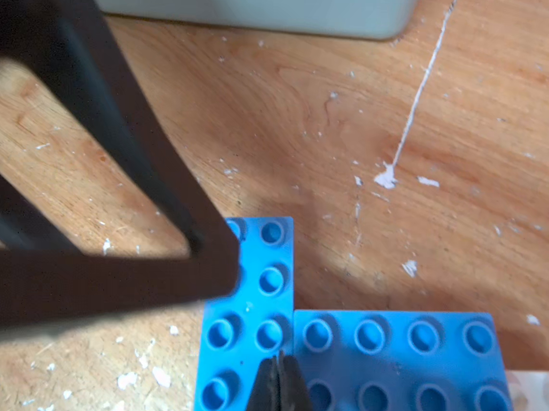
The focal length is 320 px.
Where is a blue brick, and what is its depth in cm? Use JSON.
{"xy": [248, 320], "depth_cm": 11.4}
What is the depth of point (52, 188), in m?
0.190
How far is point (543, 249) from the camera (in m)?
0.149
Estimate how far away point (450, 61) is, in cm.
19.7
